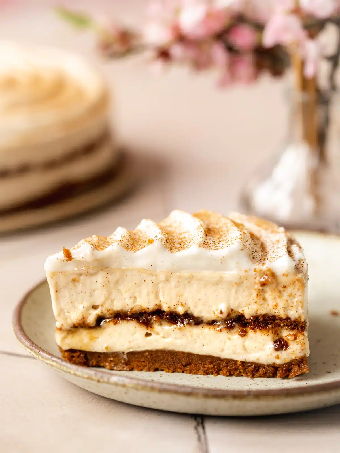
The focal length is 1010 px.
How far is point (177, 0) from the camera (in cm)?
53.3
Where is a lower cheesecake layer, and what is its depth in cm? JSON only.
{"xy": [188, 341], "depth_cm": 41.3}
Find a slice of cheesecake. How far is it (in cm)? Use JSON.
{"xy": [184, 297], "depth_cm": 40.9}
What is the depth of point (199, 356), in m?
0.413
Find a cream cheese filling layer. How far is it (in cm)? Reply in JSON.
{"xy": [172, 294], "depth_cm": 40.9}
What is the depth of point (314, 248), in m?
0.494
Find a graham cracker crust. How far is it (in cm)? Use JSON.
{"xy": [184, 364], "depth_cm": 41.5}
